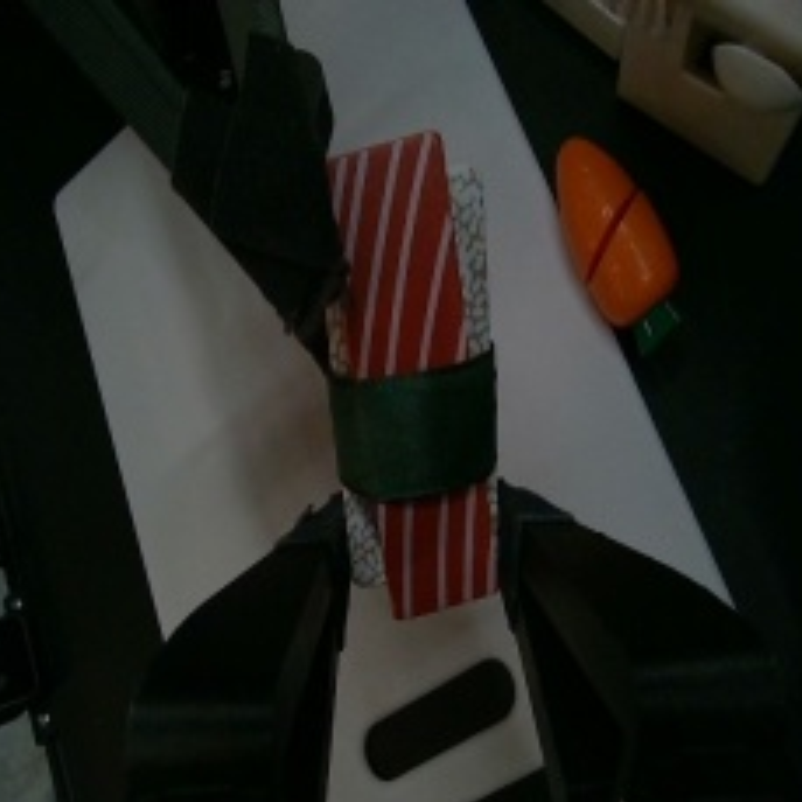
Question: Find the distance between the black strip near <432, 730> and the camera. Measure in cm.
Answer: 28.8

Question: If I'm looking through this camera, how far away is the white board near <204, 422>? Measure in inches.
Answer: 13.5

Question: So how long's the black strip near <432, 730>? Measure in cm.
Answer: 8.7

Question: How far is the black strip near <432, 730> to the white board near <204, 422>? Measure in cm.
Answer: 19.4

